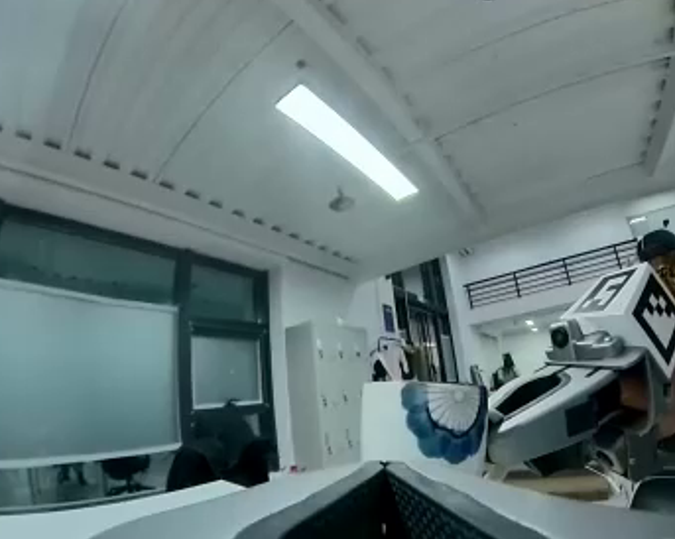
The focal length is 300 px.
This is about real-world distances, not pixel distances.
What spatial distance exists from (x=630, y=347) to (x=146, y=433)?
3.01 metres

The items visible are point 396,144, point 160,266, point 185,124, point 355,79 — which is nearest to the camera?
point 355,79

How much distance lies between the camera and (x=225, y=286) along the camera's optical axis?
10.728ft

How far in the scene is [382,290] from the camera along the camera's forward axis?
484.9cm

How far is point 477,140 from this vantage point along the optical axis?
2237 mm

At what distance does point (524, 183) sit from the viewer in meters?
2.75

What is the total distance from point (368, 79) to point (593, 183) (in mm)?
2732

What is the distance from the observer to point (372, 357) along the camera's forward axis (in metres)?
3.87

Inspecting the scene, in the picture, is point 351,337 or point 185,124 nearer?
point 185,124

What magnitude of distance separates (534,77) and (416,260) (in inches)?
97.17

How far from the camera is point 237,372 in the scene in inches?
114.63

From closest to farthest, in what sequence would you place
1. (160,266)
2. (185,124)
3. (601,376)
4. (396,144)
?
(601,376), (185,124), (396,144), (160,266)

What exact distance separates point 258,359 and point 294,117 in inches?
97.47

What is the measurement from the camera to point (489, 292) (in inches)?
199.37

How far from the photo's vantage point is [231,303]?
3.25 metres

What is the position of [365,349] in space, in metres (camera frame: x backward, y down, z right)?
(-3.364, 0.931, 0.313)

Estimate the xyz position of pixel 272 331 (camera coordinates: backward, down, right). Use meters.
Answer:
(-3.223, 0.671, -0.725)

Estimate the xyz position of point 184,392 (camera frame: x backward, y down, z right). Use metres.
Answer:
(-2.419, 1.055, -1.411)

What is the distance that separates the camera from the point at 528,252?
16.612 feet

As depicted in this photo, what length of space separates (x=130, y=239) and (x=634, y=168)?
5.08 metres

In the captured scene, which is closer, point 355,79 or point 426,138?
point 355,79

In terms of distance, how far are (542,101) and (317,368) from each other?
2963 millimetres

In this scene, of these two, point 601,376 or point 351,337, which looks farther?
point 351,337
